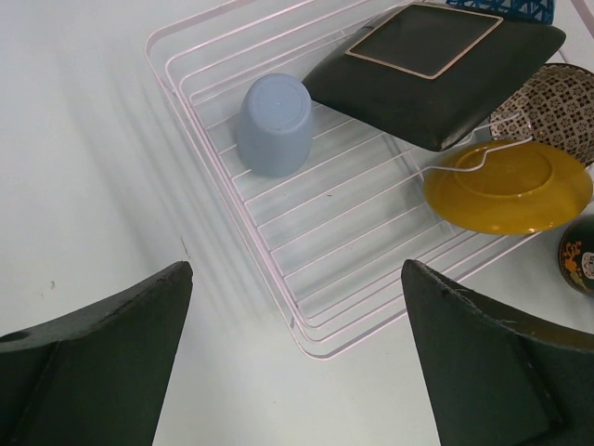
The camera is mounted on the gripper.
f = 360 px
> How wide must the gripper open to fit around the pale blue-grey cup in millimetres?
around 65 mm
> Need depth of the yellow plate from the camera. In millimetres, please.
around 335 mm
